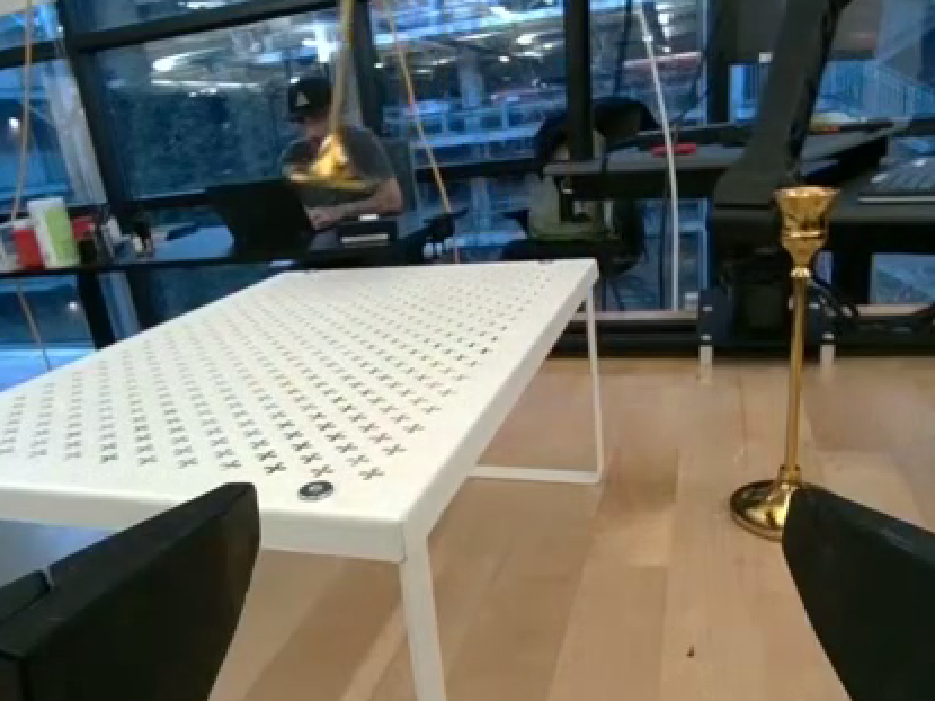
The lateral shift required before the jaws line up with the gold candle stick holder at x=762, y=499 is 0.183 m right.
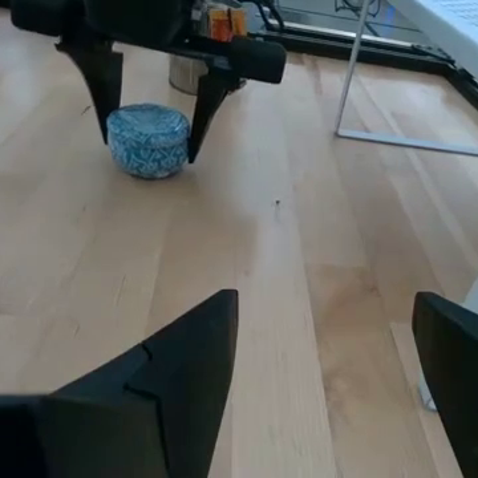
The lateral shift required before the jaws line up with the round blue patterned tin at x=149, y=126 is 0.115 m left.
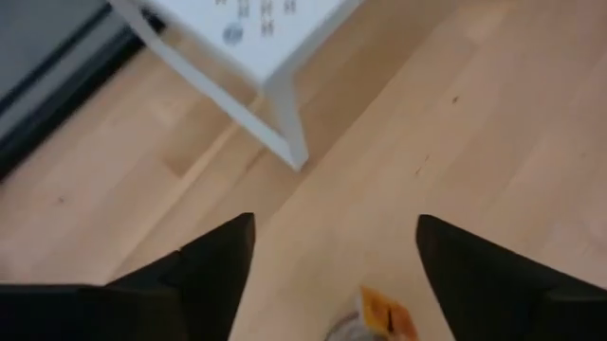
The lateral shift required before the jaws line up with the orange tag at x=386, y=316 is 0.041 m right.
